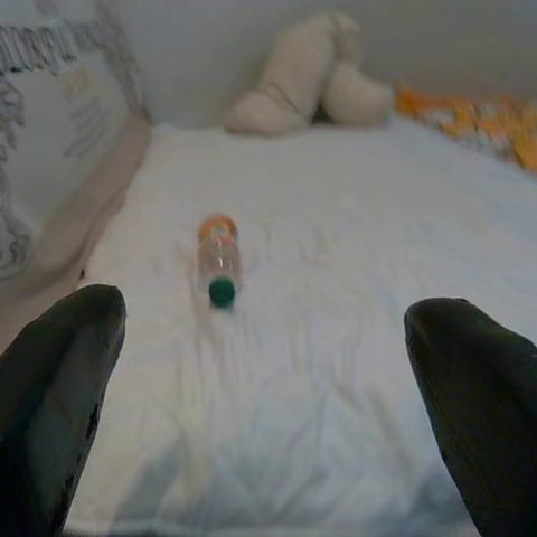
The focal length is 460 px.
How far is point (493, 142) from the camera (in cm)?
100.9
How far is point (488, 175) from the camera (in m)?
0.870
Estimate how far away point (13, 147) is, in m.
0.555
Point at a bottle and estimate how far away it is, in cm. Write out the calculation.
Location: (219, 257)
Edge pixels: (198, 261), (239, 261)
Size in pixels = 239 - 198 = 41 px
Real size ≈ 5.3 cm
Distance from the camera = focal length * real size / size in pixels = 460 * 5.3 / 41 = 59.5 cm
